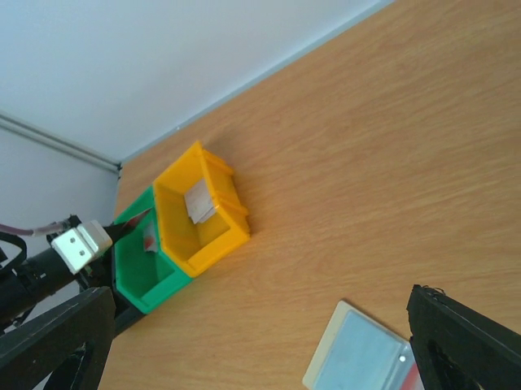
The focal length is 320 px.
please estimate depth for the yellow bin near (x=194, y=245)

51.8 cm

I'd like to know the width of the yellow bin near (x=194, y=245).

14.8 cm

